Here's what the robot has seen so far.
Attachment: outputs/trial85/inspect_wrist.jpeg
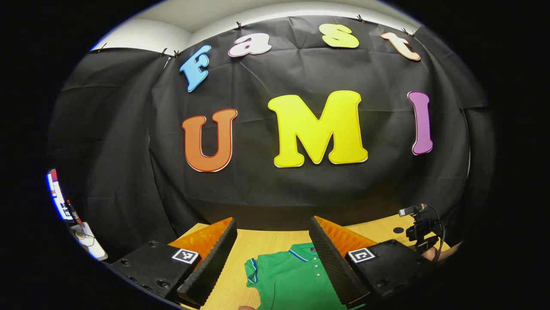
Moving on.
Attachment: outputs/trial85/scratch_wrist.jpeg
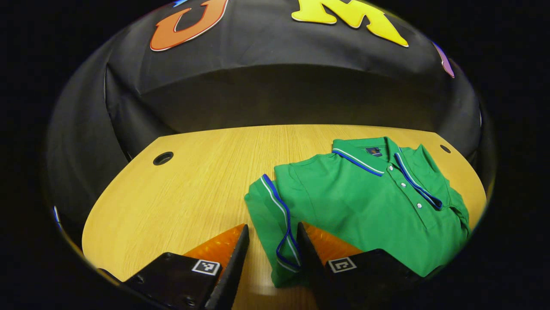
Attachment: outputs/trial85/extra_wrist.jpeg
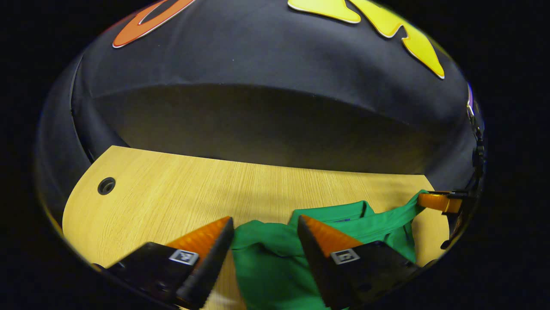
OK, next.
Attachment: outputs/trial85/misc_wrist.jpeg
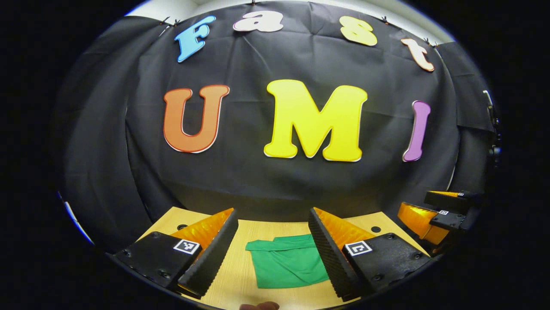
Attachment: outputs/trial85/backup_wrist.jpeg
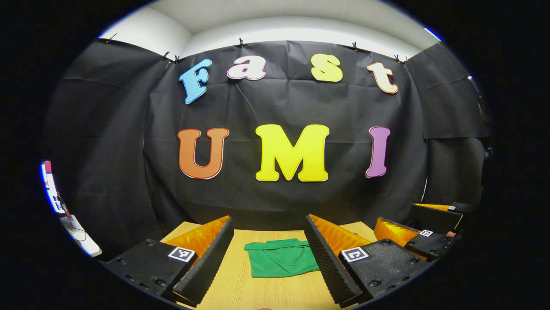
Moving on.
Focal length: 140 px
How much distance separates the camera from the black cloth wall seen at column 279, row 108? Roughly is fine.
0.58 m.

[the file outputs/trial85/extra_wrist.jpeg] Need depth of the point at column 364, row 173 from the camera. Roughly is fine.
0.29 m.

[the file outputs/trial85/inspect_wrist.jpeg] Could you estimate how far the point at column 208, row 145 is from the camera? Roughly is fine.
0.49 m.

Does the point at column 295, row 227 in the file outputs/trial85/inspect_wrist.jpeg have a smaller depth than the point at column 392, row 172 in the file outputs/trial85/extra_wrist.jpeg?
No.

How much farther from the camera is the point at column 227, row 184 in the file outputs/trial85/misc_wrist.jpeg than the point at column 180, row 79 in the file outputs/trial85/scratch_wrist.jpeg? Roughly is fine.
0.23 m.

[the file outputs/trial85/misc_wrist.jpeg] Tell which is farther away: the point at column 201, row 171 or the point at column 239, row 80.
The point at column 201, row 171.

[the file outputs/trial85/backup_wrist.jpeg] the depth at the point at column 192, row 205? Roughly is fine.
0.60 m.

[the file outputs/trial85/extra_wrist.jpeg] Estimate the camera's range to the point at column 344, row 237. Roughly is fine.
0.09 m.

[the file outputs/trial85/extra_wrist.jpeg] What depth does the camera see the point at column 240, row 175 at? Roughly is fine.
0.25 m.

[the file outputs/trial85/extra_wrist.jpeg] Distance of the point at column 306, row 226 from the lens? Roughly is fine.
0.12 m.

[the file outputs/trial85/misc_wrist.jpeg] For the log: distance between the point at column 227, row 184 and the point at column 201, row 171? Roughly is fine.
0.10 m.

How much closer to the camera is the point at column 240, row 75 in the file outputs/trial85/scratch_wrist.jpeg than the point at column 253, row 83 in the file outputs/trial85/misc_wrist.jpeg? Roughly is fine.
0.13 m.

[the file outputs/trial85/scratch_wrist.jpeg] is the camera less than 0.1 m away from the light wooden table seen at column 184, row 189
No.

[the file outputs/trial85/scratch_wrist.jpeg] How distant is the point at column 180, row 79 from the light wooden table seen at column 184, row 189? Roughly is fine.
0.26 m.

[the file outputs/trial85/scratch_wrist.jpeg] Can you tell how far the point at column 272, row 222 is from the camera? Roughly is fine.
0.14 m.

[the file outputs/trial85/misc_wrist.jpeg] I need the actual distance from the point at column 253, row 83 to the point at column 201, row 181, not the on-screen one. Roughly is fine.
0.39 m.

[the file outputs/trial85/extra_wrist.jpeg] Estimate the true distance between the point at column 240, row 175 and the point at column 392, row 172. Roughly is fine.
0.42 m.

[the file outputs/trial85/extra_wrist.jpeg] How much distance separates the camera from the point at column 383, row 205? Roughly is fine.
0.22 m.

